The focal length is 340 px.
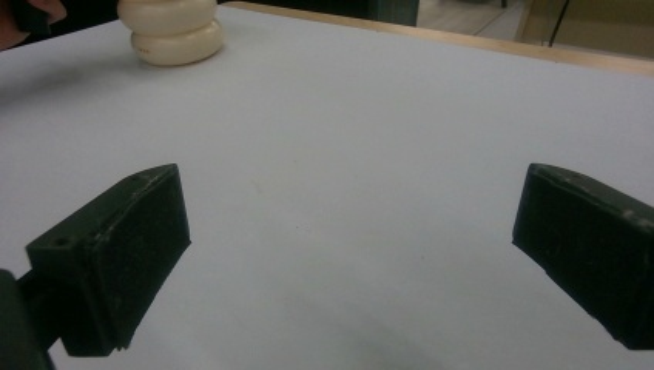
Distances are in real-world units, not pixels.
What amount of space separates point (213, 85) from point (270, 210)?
191mm

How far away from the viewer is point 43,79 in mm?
366

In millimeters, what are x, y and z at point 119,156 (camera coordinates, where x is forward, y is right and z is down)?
(248, -154, -21)

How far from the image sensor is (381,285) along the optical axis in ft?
0.510

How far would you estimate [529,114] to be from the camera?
0.256 meters

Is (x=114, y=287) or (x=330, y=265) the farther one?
(x=330, y=265)

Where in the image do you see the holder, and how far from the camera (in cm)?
(168, 28), 34.2 cm

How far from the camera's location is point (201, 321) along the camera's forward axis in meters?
0.148

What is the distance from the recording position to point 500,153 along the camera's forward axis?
0.732 ft

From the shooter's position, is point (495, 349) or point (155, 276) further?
point (495, 349)

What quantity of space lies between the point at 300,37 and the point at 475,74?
220mm

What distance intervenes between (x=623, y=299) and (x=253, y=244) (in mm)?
150

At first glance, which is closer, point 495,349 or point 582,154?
point 495,349

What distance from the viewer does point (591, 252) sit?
70 mm

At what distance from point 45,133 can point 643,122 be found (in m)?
0.465

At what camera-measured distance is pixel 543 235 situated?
0.081m

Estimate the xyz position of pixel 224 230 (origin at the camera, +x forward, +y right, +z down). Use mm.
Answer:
(187, -57, 26)

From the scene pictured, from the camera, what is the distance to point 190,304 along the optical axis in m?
0.155
